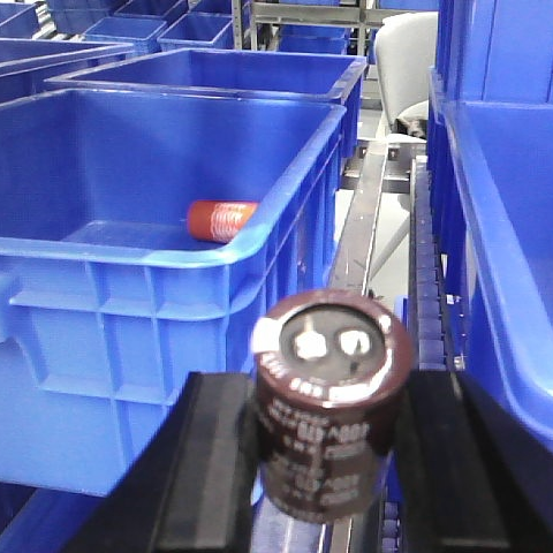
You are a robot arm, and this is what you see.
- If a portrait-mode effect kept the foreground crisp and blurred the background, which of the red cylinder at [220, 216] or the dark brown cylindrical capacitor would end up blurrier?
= the red cylinder
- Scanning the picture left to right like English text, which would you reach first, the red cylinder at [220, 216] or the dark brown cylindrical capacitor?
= the red cylinder
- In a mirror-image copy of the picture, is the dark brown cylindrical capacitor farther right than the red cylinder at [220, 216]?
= no
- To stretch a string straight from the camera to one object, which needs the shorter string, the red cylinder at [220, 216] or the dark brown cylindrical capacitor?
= the dark brown cylindrical capacitor
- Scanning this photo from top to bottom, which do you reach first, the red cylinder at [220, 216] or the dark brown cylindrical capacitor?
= the red cylinder
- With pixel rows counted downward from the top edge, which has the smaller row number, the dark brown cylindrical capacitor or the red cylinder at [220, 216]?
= the red cylinder
